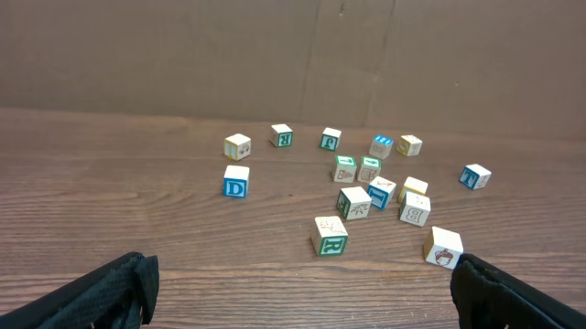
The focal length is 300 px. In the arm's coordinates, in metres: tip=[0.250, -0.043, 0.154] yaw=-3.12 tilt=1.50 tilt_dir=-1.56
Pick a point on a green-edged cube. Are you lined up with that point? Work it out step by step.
Green-edged cube: pixel (281, 132)
Going straight down, the gripper lands: below the picture
Offset right in the picture ≈ -0.002 m
Offset up in the picture ≈ 0.410 m
Picture right, in the arm's axes = (cos(yaw), sin(yaw)) = (cos(-3.12), sin(-3.12)) = (-1.000, -0.022)
Picture up, in the arm's axes = (-sin(yaw), cos(yaw)) = (0.022, -1.000)
Move = offset right * picture right + offset up * picture up = -0.002 * (-1.000, -0.022) + 0.410 * (0.022, -1.000) = (0.011, -0.410) m
Goal = tip + move = (0.250, -0.043) + (0.011, -0.410) = (0.261, -0.453) m
Distance to move = sqrt(0.011^2 + (-0.410)^2) = 0.410 m
Lined up (within 0.02 m)? 0.410 >= 0.02, so no
